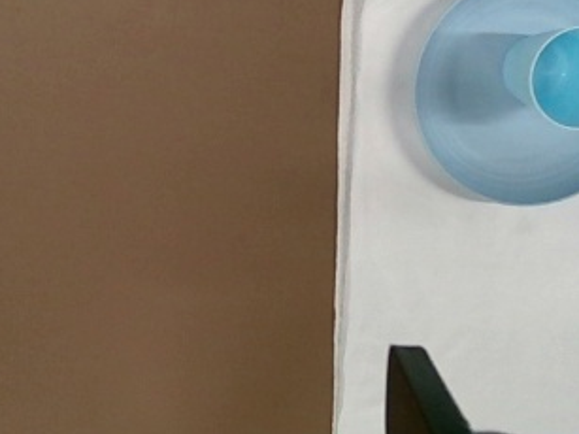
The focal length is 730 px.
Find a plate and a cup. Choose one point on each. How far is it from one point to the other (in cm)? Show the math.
Plate: at (502, 151), depth ≈ 62.1 cm
Cup: at (574, 74), depth ≈ 58.4 cm
Offset across the image ≈ 7.7 cm
Depth offset = 62.1 − 58.4 = 3.7 cm
Distance = √(offset across the image² + depth offset²) = √(7.7² + 3.7²) = 8.5 cm
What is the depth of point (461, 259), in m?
0.64
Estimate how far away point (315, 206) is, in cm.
63.2
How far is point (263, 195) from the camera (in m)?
0.63
